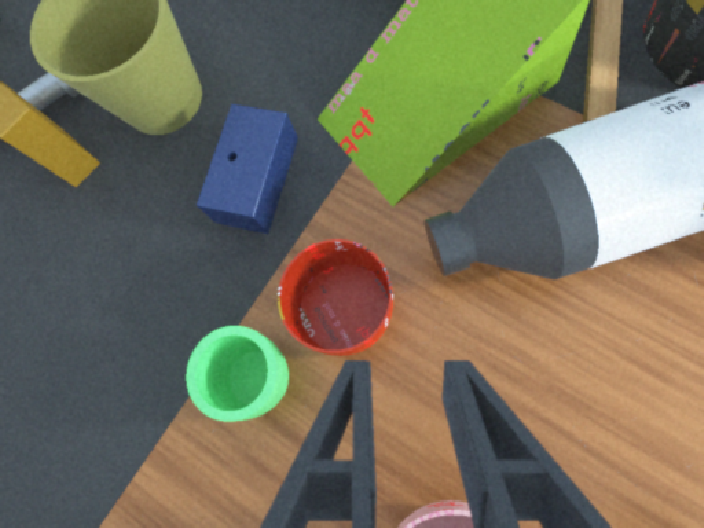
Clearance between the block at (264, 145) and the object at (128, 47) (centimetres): 3
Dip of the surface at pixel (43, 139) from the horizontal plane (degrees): 90
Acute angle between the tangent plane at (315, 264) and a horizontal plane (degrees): 83
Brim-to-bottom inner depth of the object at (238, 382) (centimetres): 4
